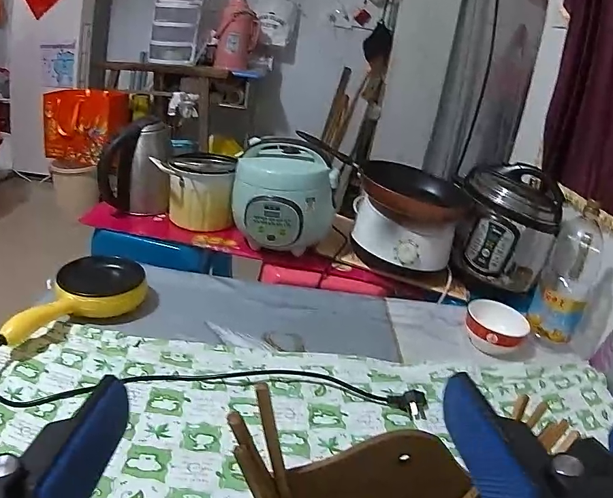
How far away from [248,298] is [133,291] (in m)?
0.206

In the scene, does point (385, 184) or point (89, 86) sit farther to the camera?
point (89, 86)

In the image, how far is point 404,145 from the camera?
2.175m

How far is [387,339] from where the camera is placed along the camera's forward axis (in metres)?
0.660

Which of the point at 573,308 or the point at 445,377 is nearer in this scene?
the point at 445,377

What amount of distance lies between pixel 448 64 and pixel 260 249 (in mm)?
1679

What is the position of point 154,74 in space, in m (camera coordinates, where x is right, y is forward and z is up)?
(-0.727, 1.823, 0.858)

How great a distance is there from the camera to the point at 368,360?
58.7 cm

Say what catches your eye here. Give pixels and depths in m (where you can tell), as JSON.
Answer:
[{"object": "black power cord", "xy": [176, 377]}, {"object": "plastic bottle", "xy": [569, 288], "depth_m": 0.656}, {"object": "yellow frying pan", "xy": [99, 288], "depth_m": 0.573}, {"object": "red-and-white bowl", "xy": [497, 329], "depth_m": 0.659}, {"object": "green-and-white checked tablecloth", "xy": [163, 489], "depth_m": 0.326}]

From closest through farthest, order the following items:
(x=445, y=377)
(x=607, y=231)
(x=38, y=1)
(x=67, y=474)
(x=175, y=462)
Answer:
(x=67, y=474) → (x=175, y=462) → (x=445, y=377) → (x=607, y=231) → (x=38, y=1)

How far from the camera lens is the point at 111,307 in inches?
22.13

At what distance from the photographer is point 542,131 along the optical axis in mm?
1036

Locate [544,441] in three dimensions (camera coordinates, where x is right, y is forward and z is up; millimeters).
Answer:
(135, 189, -106)

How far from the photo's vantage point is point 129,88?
1.928 meters

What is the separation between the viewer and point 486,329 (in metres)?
0.634

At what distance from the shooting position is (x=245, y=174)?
32.35 inches

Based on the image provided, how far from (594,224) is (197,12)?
1860 millimetres

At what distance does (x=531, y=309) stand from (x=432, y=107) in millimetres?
1618
